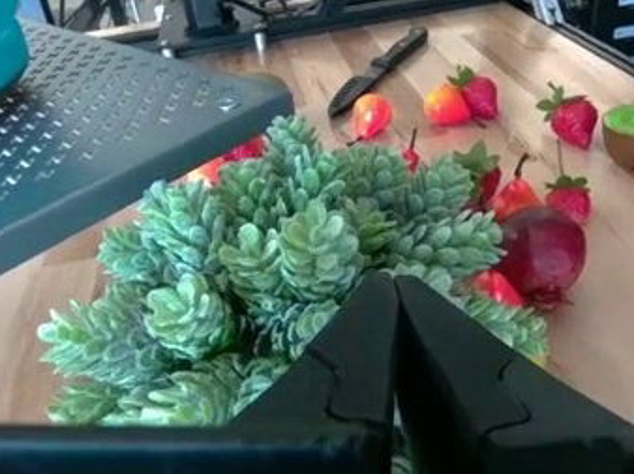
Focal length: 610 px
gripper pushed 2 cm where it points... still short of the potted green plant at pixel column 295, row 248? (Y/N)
Y
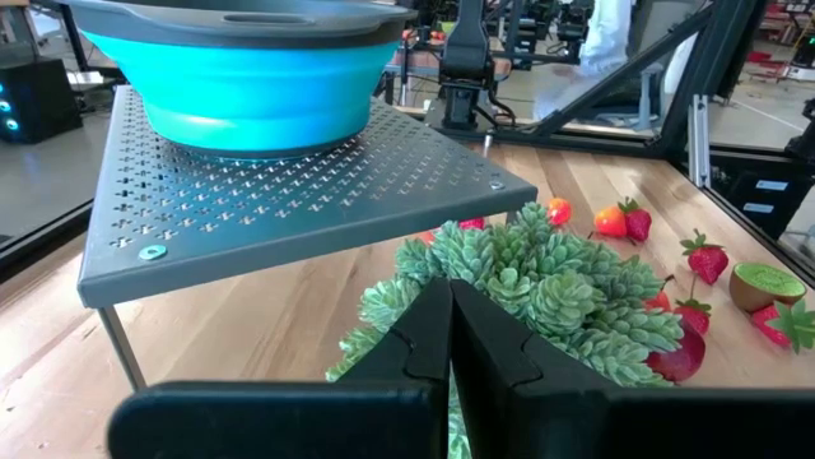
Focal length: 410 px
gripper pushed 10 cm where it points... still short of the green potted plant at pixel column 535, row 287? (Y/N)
N
